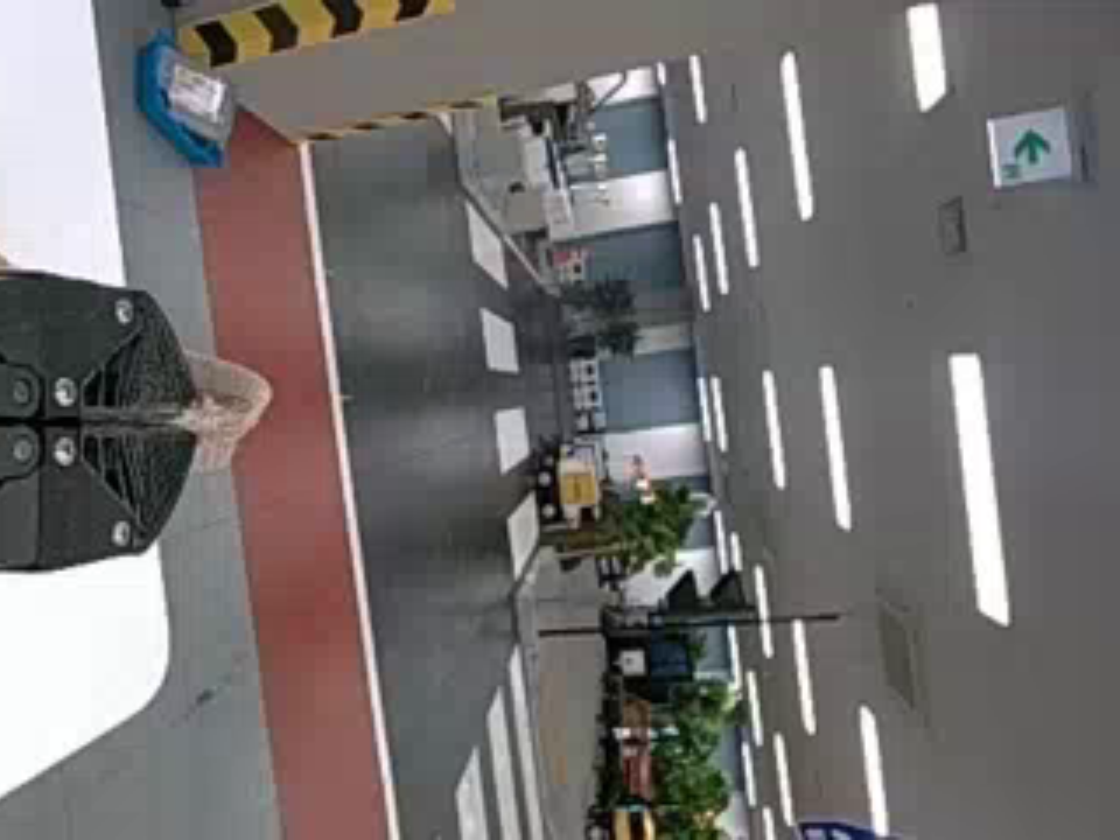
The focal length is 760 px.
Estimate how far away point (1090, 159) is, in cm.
245.6
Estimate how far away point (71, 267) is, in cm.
45.4
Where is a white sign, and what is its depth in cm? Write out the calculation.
Position in the image: (1030, 145)
Endpoints: (1026, 113), (1035, 179)
Size in the image = sqrt((1035 - 1026)^2 + (179 - 113)^2) = 67 px
Physical size: about 21.8 cm
Depth = focal length * physical size / size in the image = 760 * 21.8 / 67 = 247.3 cm
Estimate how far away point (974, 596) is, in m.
3.719
